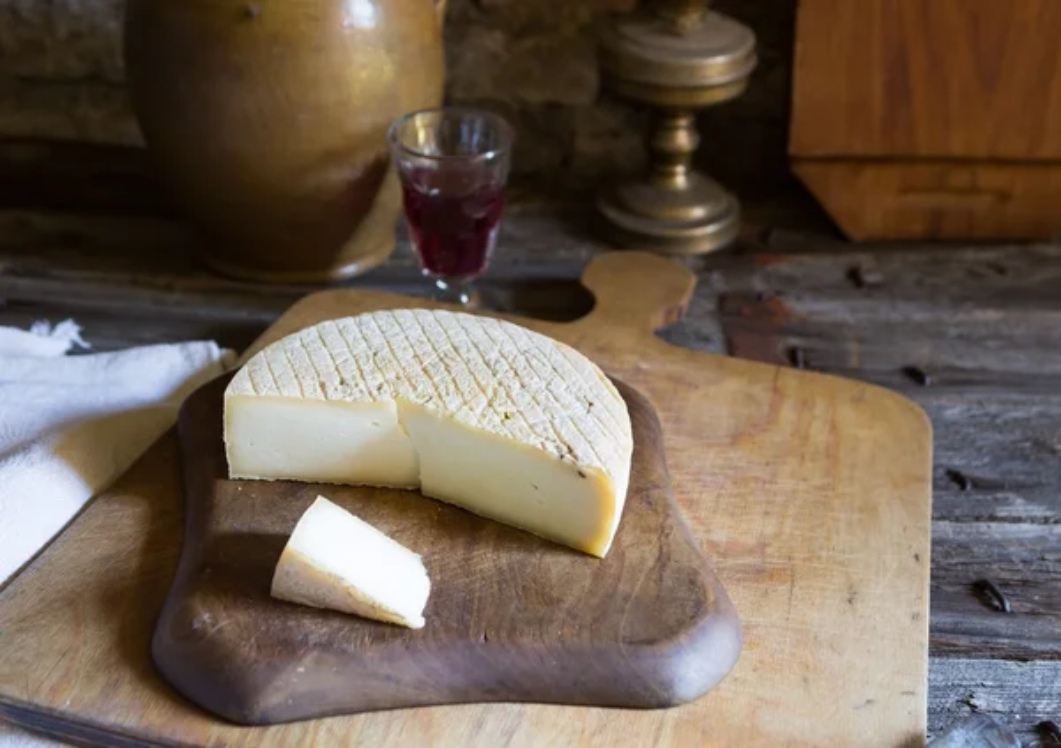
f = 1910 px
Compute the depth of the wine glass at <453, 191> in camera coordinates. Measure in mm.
Looks like 1132 mm.
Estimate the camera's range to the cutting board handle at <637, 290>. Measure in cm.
Approximately 114.0 cm.
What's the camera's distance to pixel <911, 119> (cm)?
Looks like 122.0 cm.
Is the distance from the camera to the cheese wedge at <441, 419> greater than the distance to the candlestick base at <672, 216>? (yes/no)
no
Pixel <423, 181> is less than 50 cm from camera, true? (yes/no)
no
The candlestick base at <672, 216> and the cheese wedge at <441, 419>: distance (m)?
It comes to 0.359 m.
